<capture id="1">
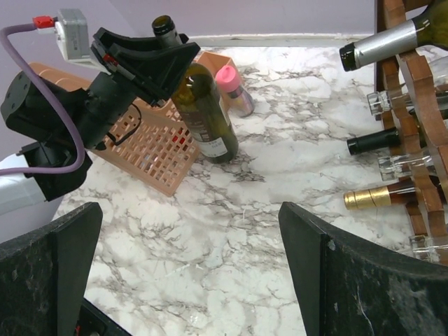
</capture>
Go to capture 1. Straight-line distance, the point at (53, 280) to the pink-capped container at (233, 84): 53.4 cm.
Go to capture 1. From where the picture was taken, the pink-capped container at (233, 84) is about 58.6 cm away.
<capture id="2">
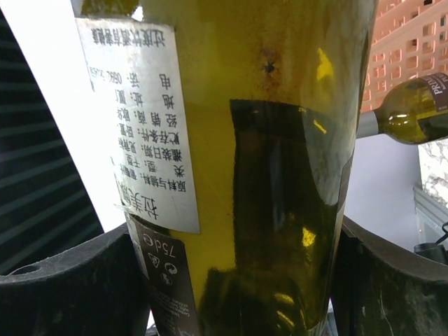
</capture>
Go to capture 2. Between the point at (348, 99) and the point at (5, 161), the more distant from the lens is the point at (5, 161).
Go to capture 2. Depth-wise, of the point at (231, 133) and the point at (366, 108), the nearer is the point at (231, 133).
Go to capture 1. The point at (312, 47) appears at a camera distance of 68.5 cm.
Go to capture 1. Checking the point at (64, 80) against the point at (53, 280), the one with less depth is the point at (53, 280).
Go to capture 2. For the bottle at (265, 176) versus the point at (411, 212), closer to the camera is the bottle at (265, 176).
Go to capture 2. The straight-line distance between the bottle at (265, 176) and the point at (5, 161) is 219.6 cm.
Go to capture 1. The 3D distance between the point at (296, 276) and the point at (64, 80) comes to 71.5 cm.
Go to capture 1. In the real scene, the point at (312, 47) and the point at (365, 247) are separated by 67.8 cm, point to point.
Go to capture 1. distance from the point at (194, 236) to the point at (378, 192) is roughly 34.1 cm
